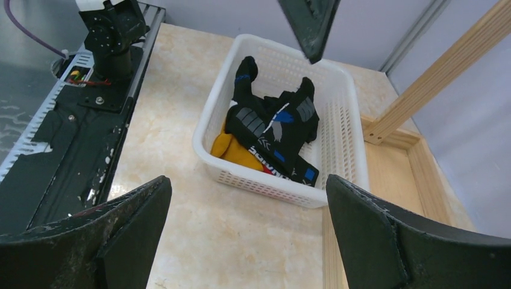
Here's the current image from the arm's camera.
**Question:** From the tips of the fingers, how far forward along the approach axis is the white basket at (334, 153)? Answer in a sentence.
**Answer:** The gripper's remaining advance to be level with the white basket is 22 cm.

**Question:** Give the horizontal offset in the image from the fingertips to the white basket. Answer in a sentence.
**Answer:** The horizontal offset in the image from the tool tip to the white basket is 15 cm right.

